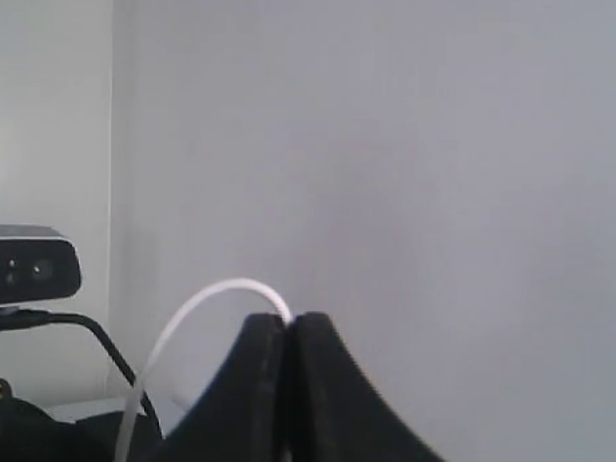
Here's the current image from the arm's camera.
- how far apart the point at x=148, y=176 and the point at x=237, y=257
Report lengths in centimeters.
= 54.1
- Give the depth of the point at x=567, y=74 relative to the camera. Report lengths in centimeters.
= 68.2
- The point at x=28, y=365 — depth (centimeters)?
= 201.2
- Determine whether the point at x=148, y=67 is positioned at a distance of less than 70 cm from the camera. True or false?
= False
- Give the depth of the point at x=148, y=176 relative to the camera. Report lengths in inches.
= 68.4
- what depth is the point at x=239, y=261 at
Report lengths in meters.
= 1.317
